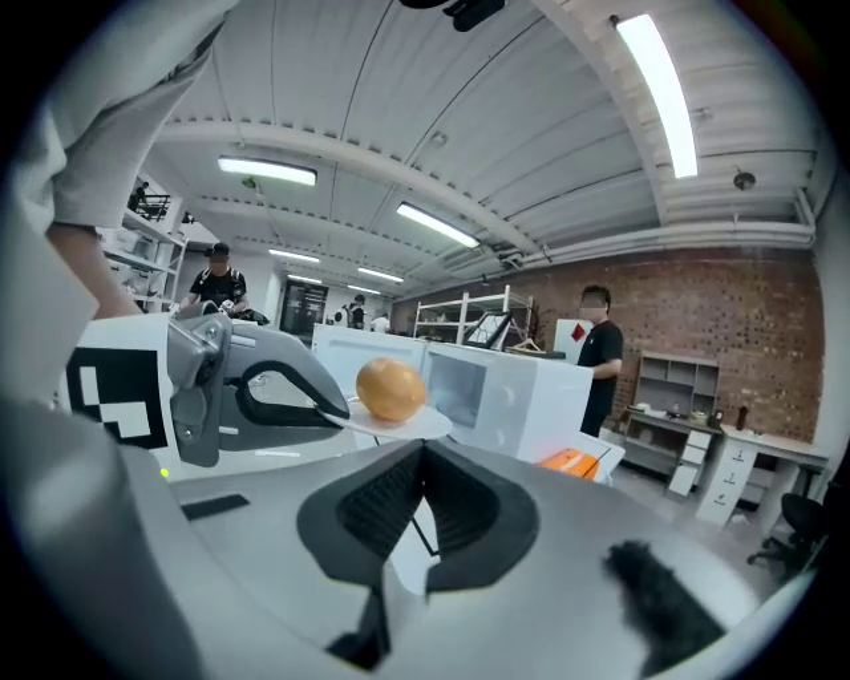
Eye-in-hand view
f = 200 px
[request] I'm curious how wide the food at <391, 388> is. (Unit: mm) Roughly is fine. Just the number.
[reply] 54
